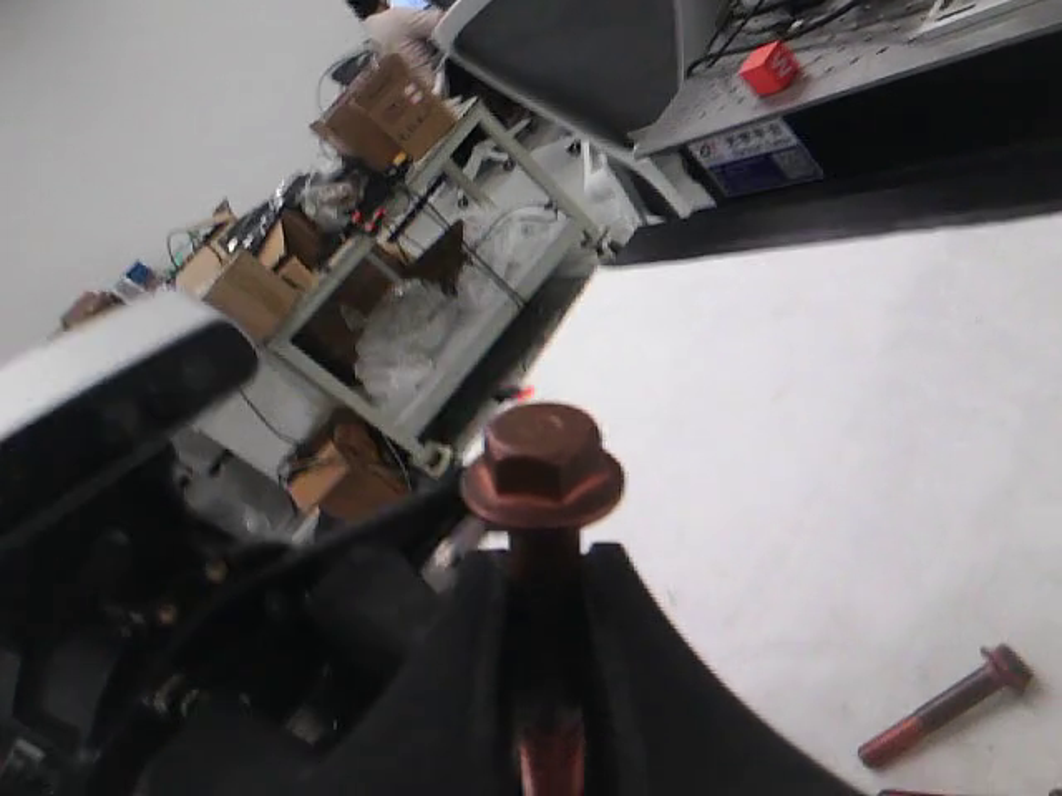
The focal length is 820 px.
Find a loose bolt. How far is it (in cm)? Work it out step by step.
Pixel: (946, 713)
Edges: (858, 749), (1021, 660)
Size in pixels = sqrt((1021 - 858)**2 + (749 - 660)**2) = 186 px
Physical size ~ 7.4 cm
Distance = focal length * physical size / size in pixels = 820 * 7.4 / 186 = 32.6 cm
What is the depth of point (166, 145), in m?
4.047
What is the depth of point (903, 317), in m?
0.506
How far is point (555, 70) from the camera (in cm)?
140.3
